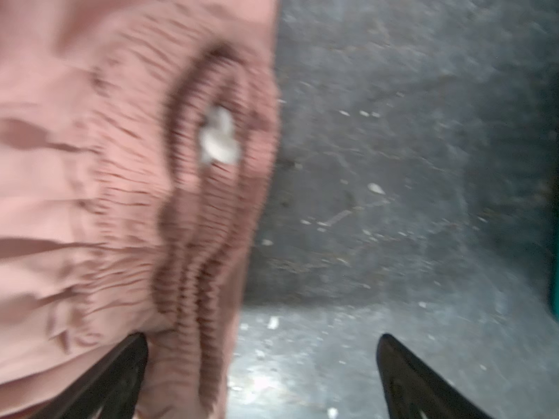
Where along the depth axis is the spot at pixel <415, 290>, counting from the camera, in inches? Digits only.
6.1
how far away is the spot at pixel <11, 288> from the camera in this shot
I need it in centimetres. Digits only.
8.3
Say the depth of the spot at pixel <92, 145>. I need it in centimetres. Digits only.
8.6
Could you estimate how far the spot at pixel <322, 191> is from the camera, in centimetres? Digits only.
15.1
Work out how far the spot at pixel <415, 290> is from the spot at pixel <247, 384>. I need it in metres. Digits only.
0.117
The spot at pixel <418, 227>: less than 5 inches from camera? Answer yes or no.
No
